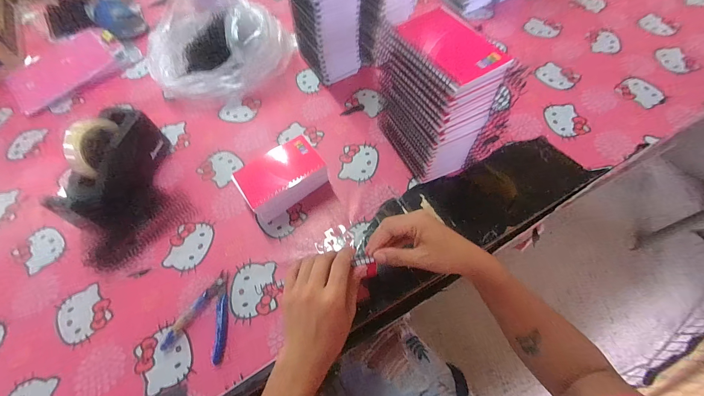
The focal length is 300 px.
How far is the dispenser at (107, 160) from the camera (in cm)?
50.0
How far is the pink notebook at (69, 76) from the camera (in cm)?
69.5
